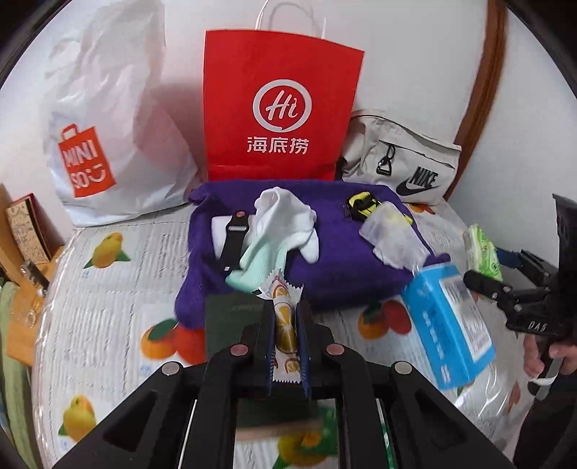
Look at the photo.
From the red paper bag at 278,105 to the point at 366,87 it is 25.9 cm.
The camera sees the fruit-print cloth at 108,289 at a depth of 21.3 cm.
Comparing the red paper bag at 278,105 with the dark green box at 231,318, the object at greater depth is the red paper bag.
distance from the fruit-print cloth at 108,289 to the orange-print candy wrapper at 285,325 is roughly 24.9 cm
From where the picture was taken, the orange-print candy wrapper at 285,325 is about 10.4 cm away.
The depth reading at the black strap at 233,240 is 24.1 cm.
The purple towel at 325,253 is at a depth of 30.1 cm.
